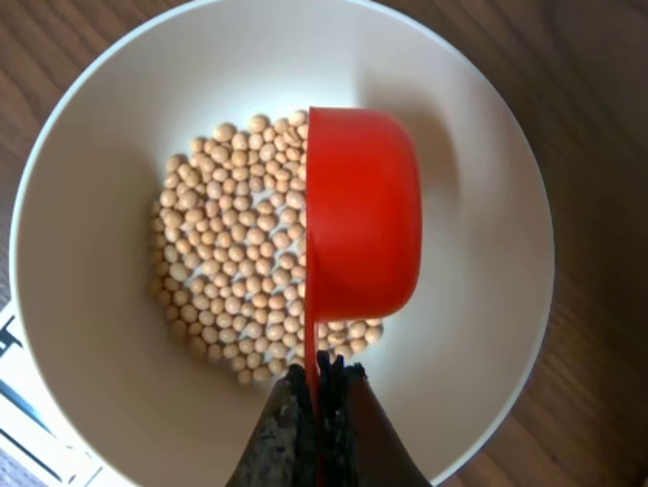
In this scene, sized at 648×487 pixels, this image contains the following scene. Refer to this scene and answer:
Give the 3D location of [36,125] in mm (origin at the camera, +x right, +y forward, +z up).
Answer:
(-140, 238, 58)

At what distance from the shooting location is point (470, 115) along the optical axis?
0.170 metres

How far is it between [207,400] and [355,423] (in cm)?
14.0

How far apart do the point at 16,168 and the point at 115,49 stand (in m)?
0.128

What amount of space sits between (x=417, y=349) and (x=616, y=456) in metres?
0.158

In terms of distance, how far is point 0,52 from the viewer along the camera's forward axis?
236mm

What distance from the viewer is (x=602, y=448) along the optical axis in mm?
278

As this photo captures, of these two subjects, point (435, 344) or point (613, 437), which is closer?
point (435, 344)

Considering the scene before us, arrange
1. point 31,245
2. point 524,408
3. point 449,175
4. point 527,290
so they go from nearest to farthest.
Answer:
point 31,245
point 527,290
point 449,175
point 524,408

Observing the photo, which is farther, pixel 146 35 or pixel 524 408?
pixel 524 408

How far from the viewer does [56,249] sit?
0.515ft

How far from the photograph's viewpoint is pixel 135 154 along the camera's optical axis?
0.185 metres

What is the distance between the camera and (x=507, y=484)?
27.0 centimetres

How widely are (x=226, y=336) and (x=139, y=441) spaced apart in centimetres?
5.8

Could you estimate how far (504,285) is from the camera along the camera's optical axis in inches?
7.09

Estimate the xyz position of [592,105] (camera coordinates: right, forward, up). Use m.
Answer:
(0.148, 0.280, 0.076)

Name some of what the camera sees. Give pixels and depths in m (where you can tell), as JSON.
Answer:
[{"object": "red scoop", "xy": [361, 210]}, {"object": "white bowl", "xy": [92, 131], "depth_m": 0.158}]

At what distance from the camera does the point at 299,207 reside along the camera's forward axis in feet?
0.696
